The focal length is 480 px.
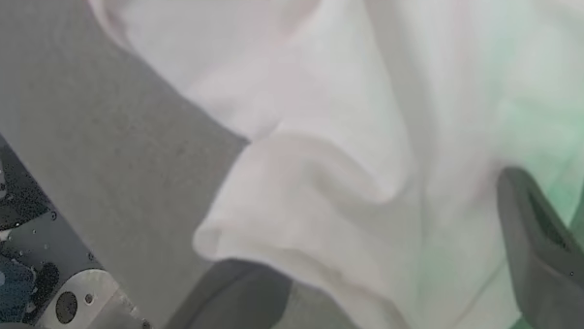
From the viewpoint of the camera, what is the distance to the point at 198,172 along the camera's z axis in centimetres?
13.3

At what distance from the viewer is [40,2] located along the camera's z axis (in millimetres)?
157

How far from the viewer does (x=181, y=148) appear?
0.135m

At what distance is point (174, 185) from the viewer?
0.452ft

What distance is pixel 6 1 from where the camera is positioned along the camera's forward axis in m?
0.165
